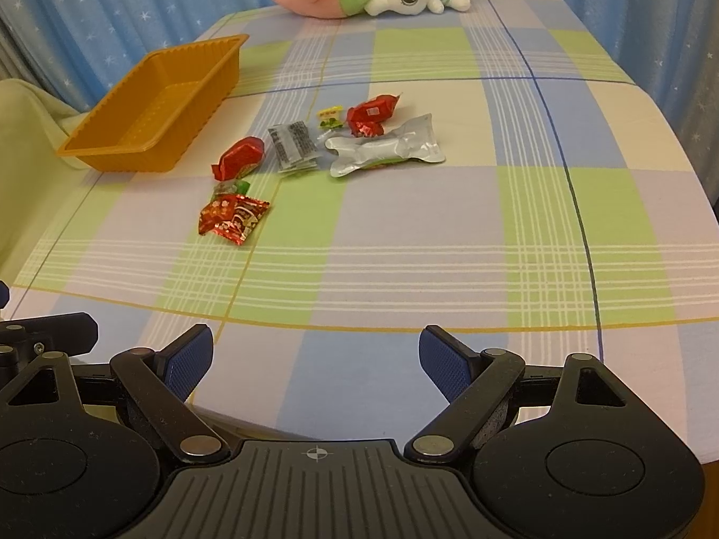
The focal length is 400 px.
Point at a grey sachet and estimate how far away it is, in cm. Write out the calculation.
Pixel: (293, 144)
Edge pixels: (275, 153), (313, 142)
Apparent size = sqrt((313 - 275)**2 + (153 - 142)**2) = 40 px
Physical size ~ 4.1 cm
Depth = focal length * physical size / apparent size = 400 * 4.1 / 40 = 41.0 cm
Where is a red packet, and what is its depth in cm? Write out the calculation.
Pixel: (240, 156)
Edge pixels: (215, 179), (263, 142)
Apparent size = sqrt((263 - 215)**2 + (179 - 142)**2) = 61 px
Physical size ~ 6.5 cm
Depth = focal length * physical size / apparent size = 400 * 6.5 / 61 = 42.6 cm
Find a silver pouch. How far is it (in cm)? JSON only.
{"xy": [383, 147], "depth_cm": 37.5}
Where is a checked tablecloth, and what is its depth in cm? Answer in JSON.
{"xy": [424, 241], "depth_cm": 32.0}
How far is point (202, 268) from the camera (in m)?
0.359
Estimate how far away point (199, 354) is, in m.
0.112
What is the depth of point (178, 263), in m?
0.370
